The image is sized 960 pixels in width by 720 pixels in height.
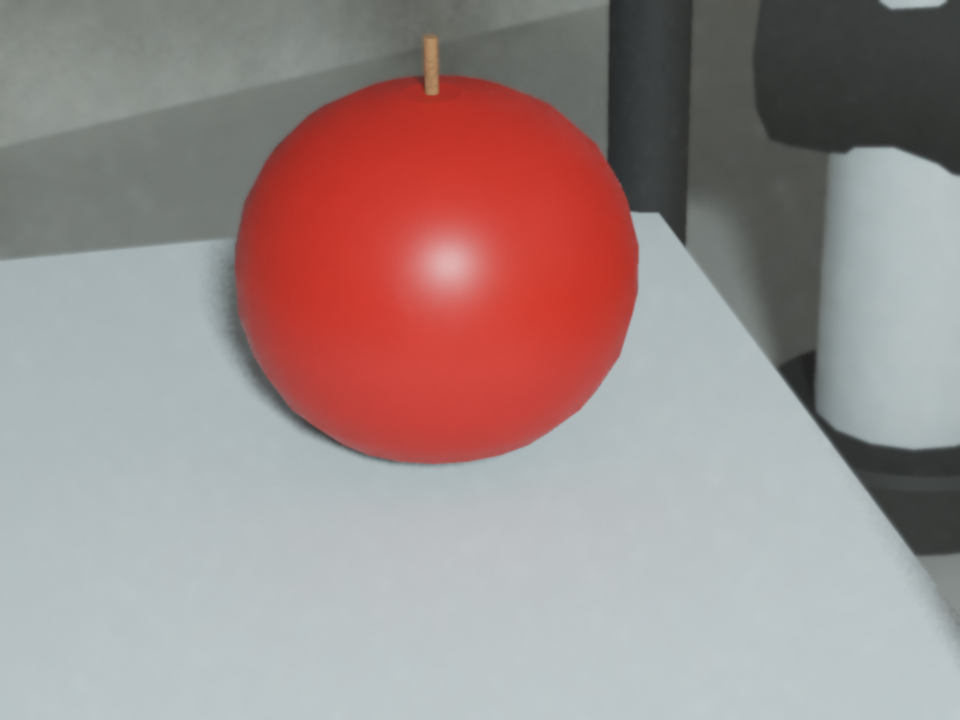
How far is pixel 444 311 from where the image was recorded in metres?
0.355

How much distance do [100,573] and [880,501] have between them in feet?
1.633

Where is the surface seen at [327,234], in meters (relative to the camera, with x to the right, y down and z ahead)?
(-0.026, -0.021, 0.359)

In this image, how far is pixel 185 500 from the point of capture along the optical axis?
1.261ft

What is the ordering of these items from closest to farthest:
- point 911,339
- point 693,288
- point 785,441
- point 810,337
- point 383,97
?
point 383,97 < point 785,441 < point 693,288 < point 911,339 < point 810,337

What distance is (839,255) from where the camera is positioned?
2.672ft

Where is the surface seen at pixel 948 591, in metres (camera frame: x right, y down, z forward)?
(0.175, 0.087, 0.800)

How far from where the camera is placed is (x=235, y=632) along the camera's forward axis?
0.346 m

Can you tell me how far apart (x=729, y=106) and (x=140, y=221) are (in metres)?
0.367

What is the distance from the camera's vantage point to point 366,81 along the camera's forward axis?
1.326 m

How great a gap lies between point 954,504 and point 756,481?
1.450 feet

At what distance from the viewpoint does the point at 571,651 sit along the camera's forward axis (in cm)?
34.0

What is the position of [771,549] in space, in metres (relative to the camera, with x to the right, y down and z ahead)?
(0.050, 0.032, 0.366)

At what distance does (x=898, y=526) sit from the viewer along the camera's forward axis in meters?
0.813

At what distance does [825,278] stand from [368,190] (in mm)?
495

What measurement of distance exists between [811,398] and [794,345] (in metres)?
0.125

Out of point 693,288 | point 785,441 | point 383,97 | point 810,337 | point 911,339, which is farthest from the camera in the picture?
point 810,337

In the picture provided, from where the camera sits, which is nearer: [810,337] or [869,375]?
[869,375]

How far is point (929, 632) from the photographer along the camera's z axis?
343mm

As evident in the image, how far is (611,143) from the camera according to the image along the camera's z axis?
0.498 metres

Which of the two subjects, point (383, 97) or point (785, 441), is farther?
point (785, 441)

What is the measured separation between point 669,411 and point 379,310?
0.079m

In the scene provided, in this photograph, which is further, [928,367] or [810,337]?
[810,337]
